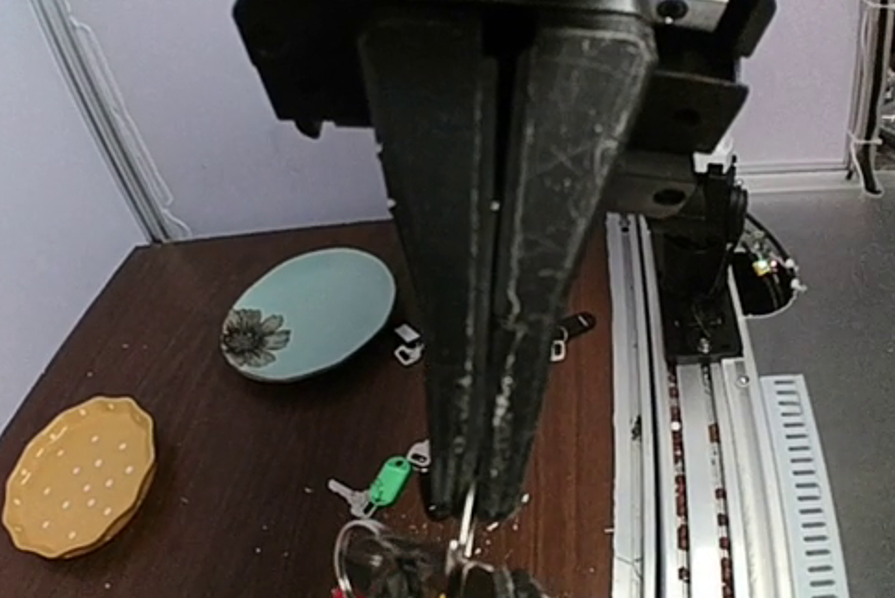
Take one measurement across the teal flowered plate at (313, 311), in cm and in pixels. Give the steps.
Actual span: about 19.4 cm
Edge pixels: (237, 369), (380, 261)
Span in the image = sqrt((380 - 237)^2 + (369 - 261)^2) = 179 px
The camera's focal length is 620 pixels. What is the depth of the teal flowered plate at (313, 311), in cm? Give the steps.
Distance = focal length * actual span / span in the image = 620 * 19.4 / 179 = 67.2 cm
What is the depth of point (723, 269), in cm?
52.7
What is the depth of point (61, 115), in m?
0.752
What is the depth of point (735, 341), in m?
0.503
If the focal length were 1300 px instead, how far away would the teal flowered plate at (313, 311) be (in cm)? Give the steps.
Distance = focal length * actual span / span in the image = 1300 * 19.4 / 179 = 140.9 cm
